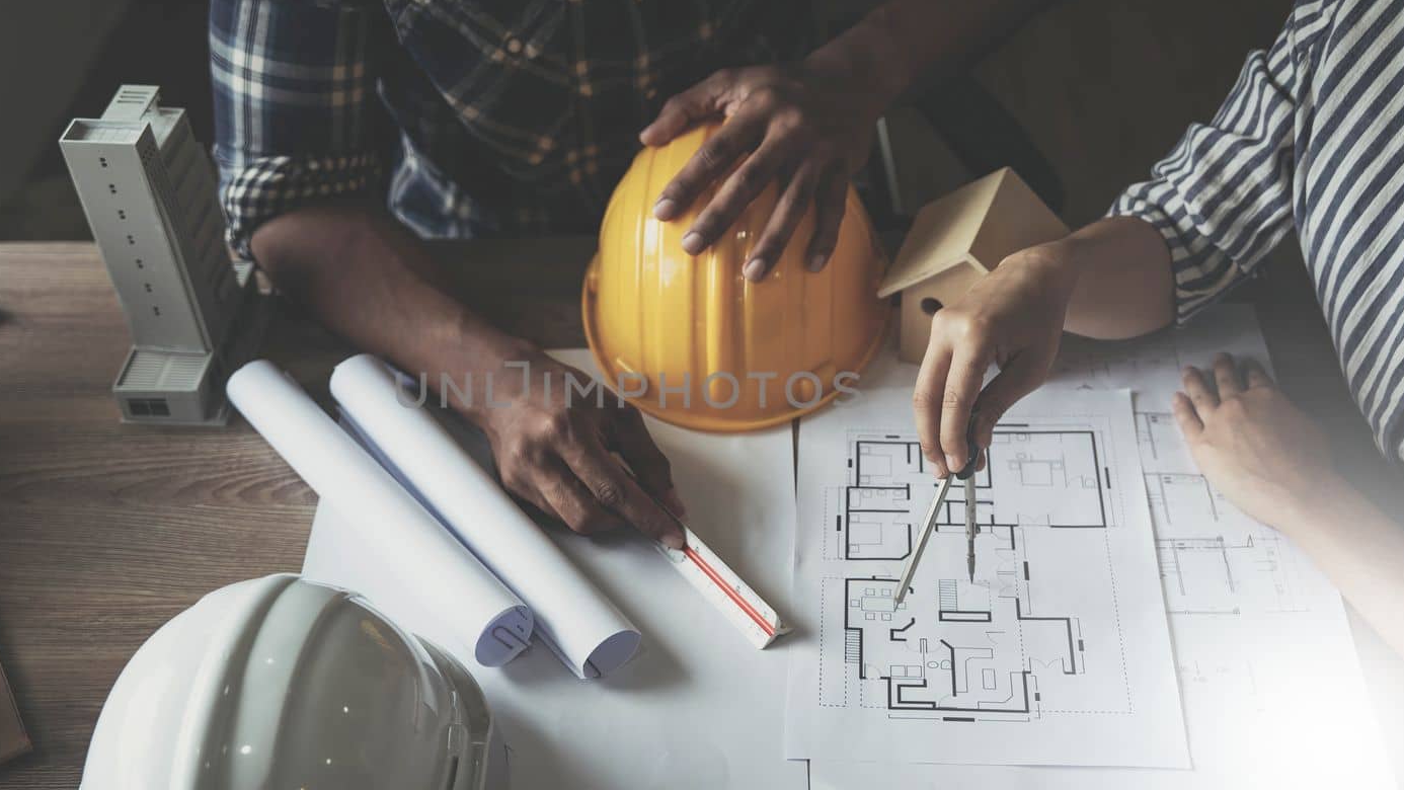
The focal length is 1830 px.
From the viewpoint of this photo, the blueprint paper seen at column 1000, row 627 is 5.4 feet away.
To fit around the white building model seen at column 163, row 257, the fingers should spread 0.4 feet.
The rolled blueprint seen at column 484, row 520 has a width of 0.2 feet.
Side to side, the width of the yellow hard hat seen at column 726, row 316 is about 0.8 feet.
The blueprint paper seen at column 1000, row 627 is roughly 1.3 feet across.
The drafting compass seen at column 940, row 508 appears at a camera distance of 5.7 feet.
